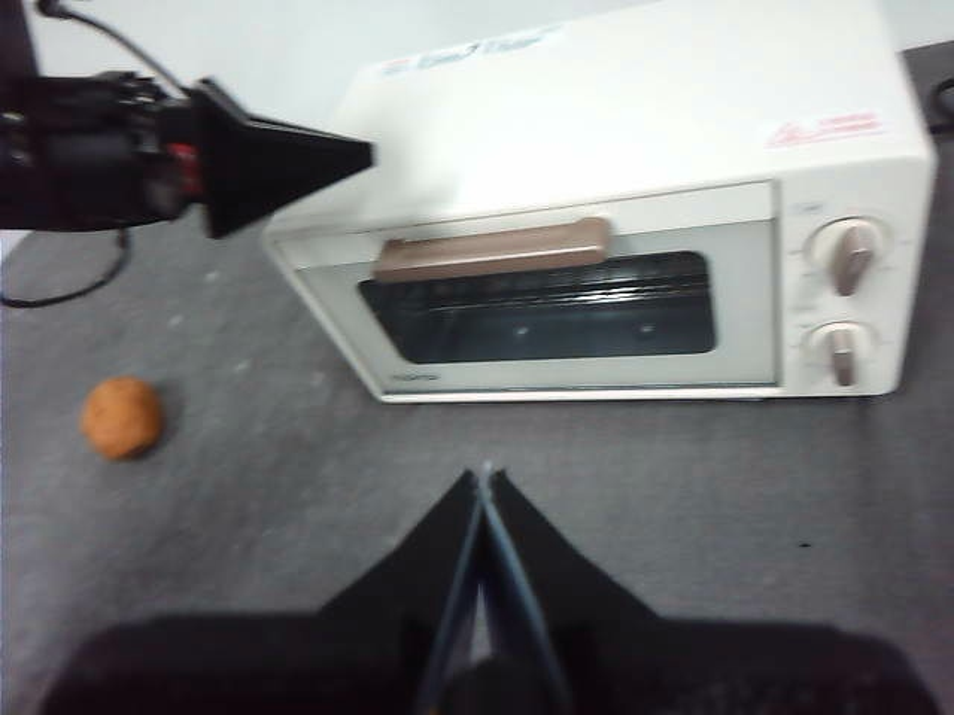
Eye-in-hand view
In the gripper frame, how far must I translate up or down so I'm aligned with the oven? No need to be exact. Spell it out. -> Up by one centimetre.
Depth estimate for the oven, please. No need to be exact. Spell it out. -> Thirty-five centimetres.
My fingers vs the oven: how far apart, left to right? No need to be exact. Spell it out. -> Right by six centimetres.
